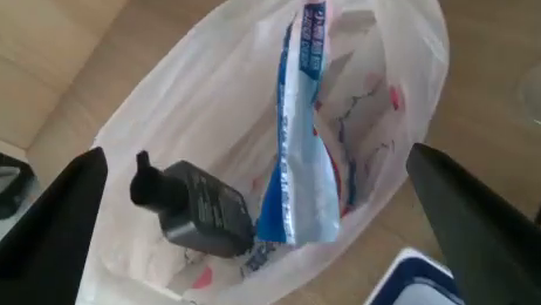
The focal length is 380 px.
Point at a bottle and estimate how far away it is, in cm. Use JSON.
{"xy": [197, 204], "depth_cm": 29.7}
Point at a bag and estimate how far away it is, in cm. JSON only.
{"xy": [194, 116], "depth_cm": 35.5}
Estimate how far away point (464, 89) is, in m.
0.319
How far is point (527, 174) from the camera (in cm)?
27.5
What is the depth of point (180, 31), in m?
0.540
